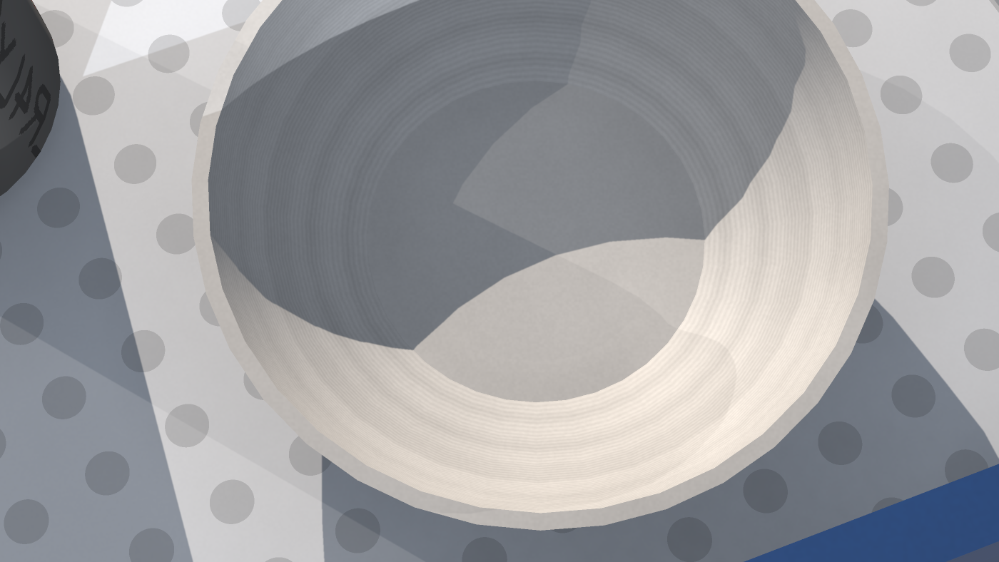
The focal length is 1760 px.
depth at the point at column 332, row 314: 34.0 cm
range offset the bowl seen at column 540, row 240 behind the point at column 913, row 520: 18.2 cm
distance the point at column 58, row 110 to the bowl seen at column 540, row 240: 10.3 cm
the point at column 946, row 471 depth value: 34.3 cm
